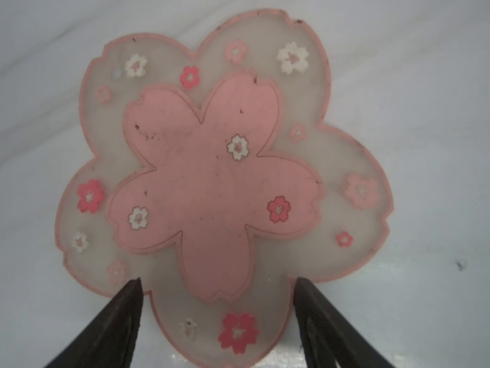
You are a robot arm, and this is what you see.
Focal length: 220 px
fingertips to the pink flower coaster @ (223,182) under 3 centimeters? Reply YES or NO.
NO
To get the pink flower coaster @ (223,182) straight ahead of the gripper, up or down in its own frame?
up
